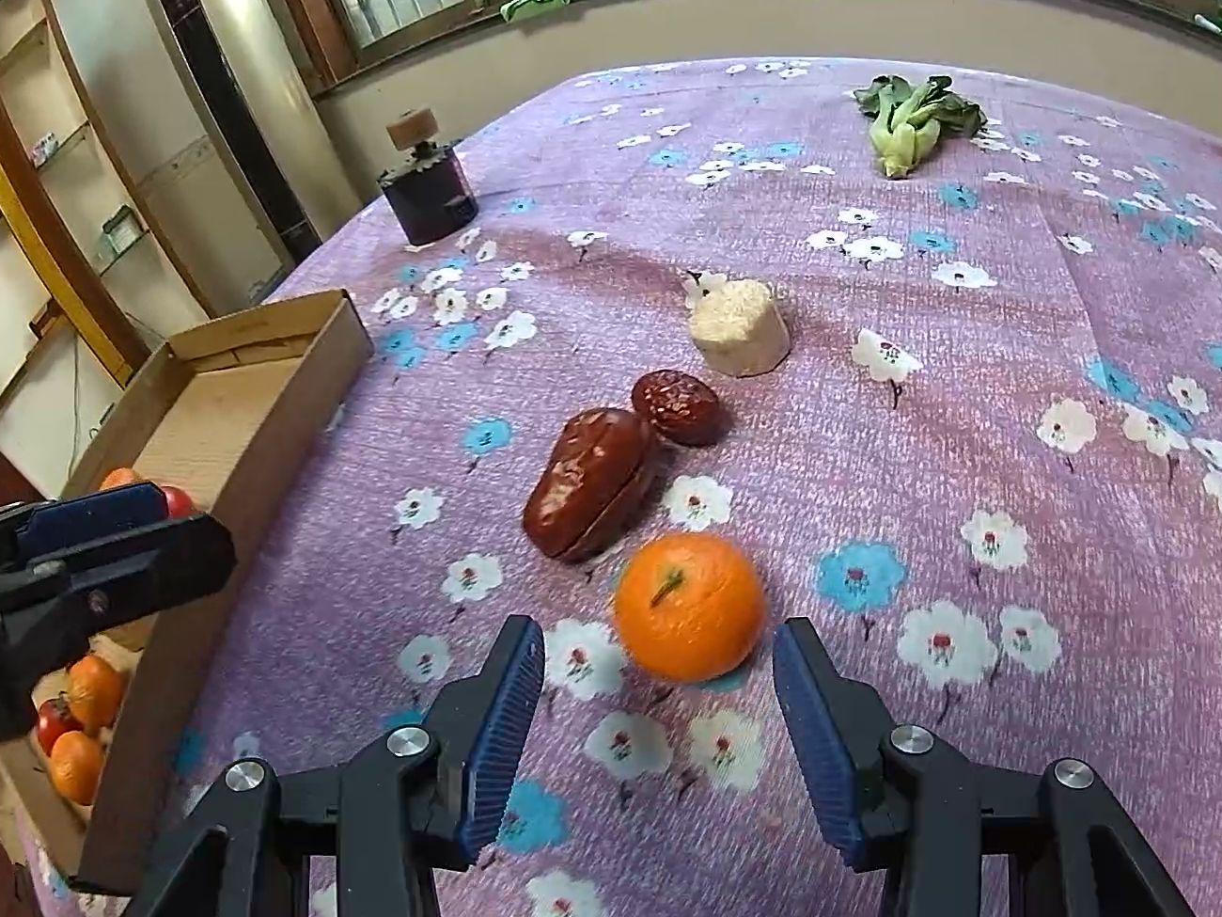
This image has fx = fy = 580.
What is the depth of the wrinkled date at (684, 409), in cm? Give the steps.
True span ≈ 3.3 cm
Edges: (639, 379), (722, 434)
Apparent span = √((722 - 639)² + (434 - 379)²) = 100 px
Depth = focal length × true span / apparent span = 580 × 3.3 / 100 = 19.1 cm
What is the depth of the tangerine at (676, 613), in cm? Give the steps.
True span ≈ 3.5 cm
Edges: (621, 641), (756, 573)
Apparent span = √((756 - 621)² + (641 - 573)²) = 151 px
Depth = focal length × true span / apparent span = 580 × 3.5 / 151 = 13.4 cm
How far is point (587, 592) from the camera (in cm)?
16.3
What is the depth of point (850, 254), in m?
0.236
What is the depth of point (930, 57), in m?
0.829
